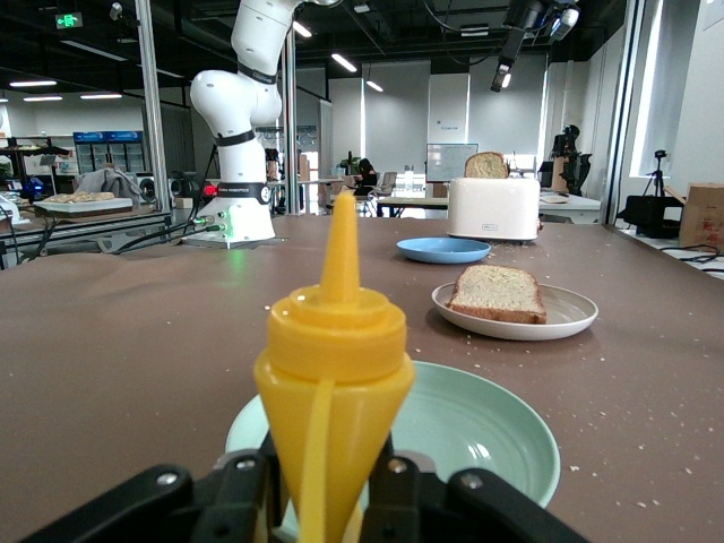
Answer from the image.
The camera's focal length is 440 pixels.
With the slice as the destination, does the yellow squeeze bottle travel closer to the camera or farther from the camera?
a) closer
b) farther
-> b
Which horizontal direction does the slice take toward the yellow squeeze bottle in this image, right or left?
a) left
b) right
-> a
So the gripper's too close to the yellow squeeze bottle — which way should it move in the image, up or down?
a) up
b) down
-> b
